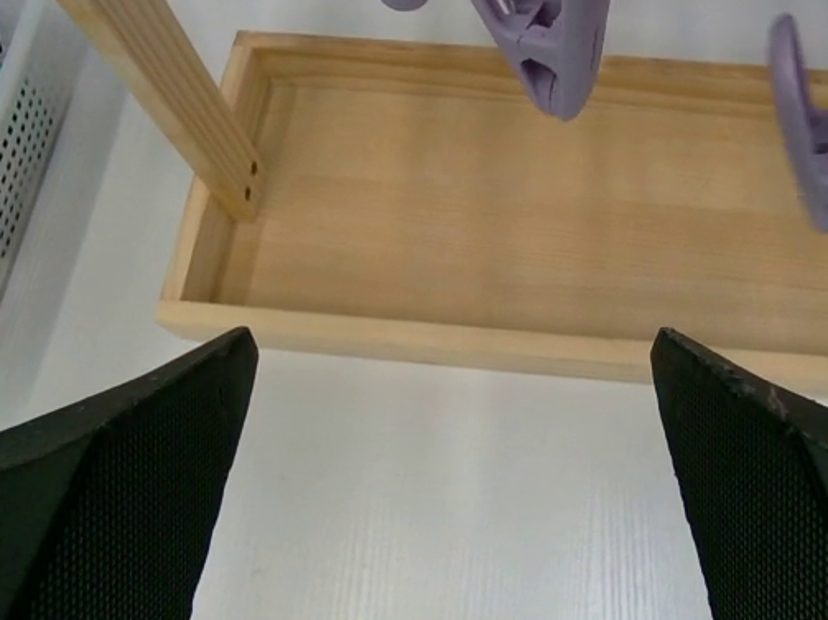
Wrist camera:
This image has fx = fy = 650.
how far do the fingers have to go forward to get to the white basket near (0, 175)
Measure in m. around 0.244 m
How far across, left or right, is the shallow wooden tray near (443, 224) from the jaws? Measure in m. 0.013 m left
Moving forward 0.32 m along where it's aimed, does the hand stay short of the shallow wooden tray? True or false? false
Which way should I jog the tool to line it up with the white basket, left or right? left
